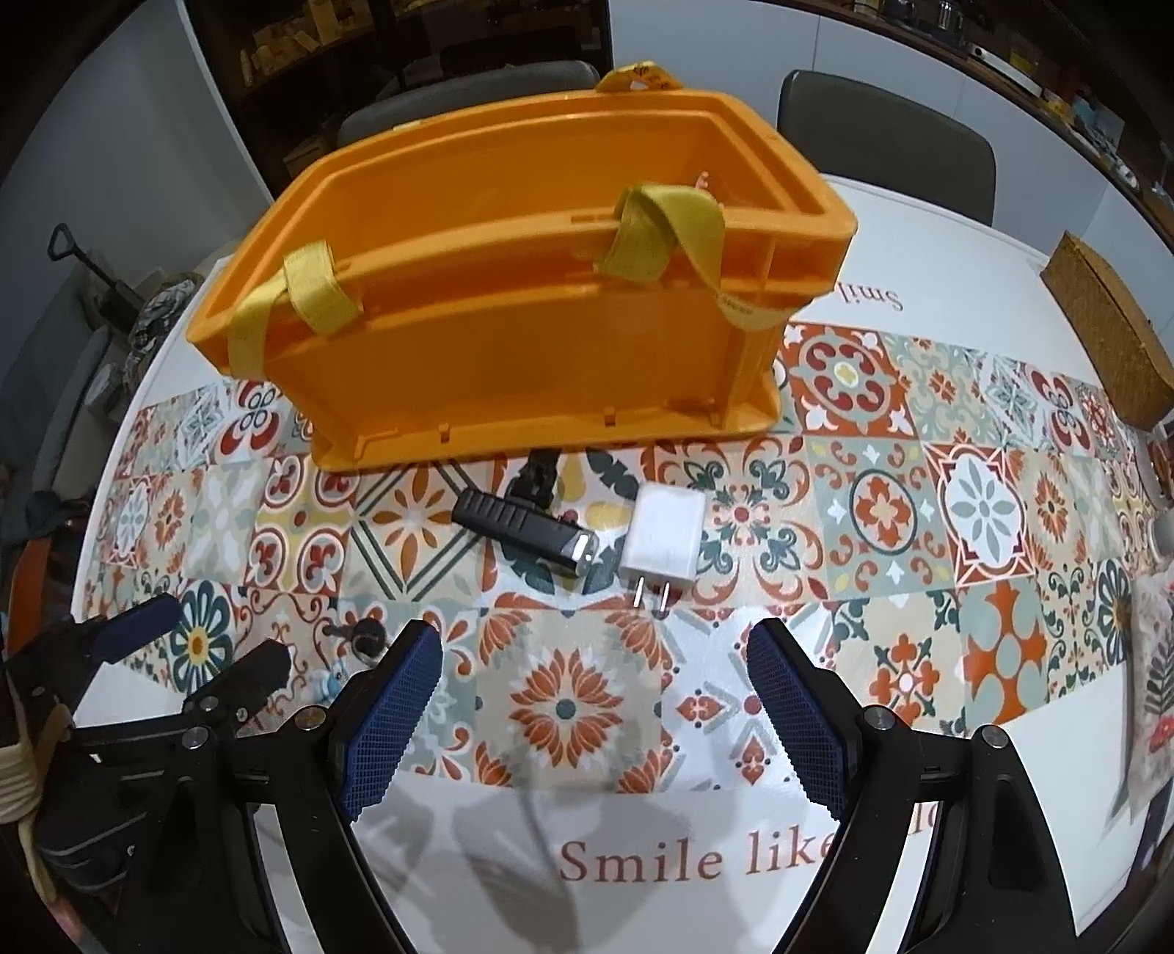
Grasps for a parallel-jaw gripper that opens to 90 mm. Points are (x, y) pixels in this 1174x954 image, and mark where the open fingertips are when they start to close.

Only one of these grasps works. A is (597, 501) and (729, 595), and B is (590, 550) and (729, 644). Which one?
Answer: A

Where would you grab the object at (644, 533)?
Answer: [[634, 483], [698, 605]]

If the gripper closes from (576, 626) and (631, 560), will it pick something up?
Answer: No

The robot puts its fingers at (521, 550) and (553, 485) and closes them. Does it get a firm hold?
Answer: No

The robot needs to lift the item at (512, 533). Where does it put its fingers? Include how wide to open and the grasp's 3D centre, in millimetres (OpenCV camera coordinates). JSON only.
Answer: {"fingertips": [[510, 576], [563, 463]], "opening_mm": 69, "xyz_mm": [-30, 6, 237]}

